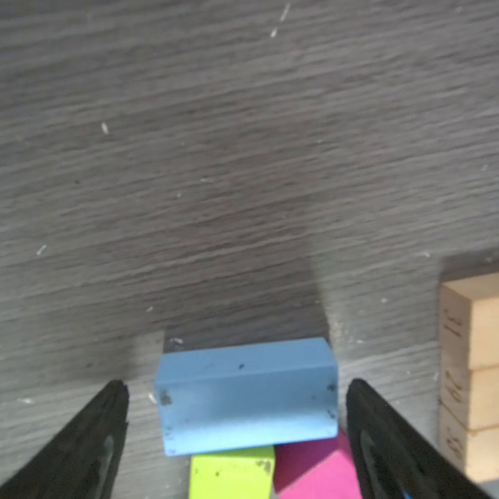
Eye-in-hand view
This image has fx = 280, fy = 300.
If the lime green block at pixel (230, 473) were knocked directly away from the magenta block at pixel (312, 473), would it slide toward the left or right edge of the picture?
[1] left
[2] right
[1] left
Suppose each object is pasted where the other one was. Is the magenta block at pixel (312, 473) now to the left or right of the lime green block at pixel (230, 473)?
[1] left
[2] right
[1] left
